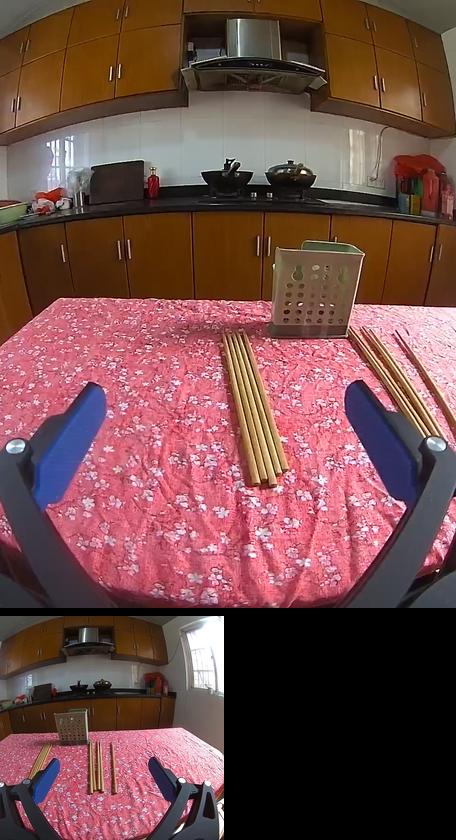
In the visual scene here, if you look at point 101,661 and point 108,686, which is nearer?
point 108,686

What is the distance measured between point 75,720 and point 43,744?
8.38 inches

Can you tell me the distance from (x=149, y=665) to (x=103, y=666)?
1.05 metres

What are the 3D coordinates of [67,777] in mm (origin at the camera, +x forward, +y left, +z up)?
(261, 125, -143)

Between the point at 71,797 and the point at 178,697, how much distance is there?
2.13m

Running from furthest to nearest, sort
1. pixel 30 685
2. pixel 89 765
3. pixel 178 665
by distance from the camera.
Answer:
pixel 30 685 → pixel 178 665 → pixel 89 765

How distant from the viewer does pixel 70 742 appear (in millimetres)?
432

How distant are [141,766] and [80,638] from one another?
205.4cm

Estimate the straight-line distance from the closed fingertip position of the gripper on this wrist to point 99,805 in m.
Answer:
0.15

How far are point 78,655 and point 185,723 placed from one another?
93.11 inches

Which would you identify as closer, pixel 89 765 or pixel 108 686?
pixel 89 765

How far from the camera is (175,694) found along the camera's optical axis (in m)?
1.72

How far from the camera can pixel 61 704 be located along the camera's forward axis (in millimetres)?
1410

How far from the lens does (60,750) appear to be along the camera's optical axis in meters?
0.39

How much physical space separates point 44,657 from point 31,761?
1836mm

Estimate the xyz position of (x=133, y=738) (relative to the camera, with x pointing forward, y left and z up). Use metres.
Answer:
(0.521, -0.106, -0.050)

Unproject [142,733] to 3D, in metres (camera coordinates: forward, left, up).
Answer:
(0.574, -0.168, -0.029)

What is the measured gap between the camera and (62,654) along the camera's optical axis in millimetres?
1370

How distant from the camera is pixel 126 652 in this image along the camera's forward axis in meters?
1.50

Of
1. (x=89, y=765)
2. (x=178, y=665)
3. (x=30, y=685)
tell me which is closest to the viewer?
(x=89, y=765)

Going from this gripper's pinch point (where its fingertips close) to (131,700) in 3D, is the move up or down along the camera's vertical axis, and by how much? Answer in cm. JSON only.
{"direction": "up", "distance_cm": 46.7}

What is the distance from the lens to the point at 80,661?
1.73 meters

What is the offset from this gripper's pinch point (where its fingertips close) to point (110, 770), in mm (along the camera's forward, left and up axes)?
(175, -6, -91)

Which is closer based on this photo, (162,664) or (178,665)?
(178,665)

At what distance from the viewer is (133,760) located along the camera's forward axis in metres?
0.35

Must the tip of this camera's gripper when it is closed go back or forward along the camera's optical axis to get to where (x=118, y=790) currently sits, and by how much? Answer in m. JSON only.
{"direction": "forward", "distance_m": 0.103}

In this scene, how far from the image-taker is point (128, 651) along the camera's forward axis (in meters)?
1.50
